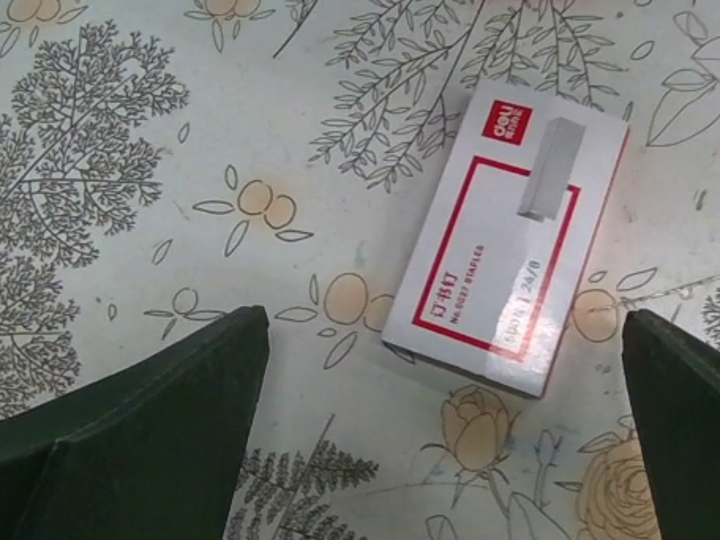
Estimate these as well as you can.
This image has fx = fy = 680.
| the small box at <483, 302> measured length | 2.7 inches |
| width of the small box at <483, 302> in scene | 1.5 inches |
